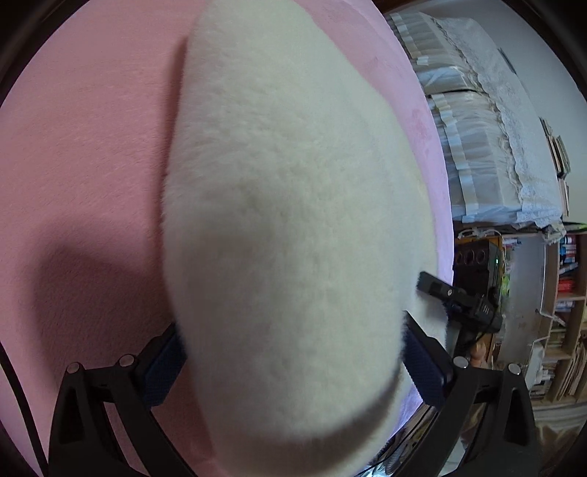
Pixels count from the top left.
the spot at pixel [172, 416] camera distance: 3 inches
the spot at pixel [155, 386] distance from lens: 2 inches
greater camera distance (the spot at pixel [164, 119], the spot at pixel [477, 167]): the spot at pixel [477, 167]
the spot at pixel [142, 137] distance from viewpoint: 3 inches
